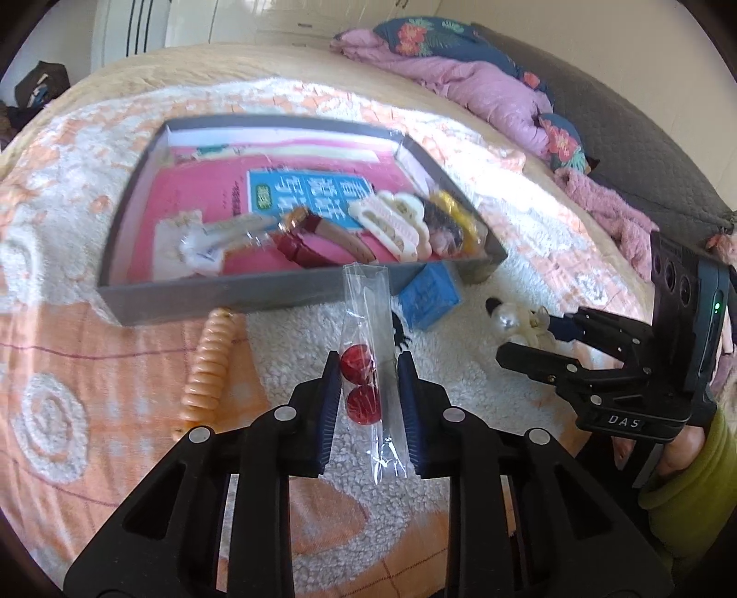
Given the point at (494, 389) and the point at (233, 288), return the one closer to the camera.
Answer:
The point at (233, 288)
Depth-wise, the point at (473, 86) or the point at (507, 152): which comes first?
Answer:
The point at (507, 152)
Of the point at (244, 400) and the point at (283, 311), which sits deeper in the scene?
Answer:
The point at (283, 311)
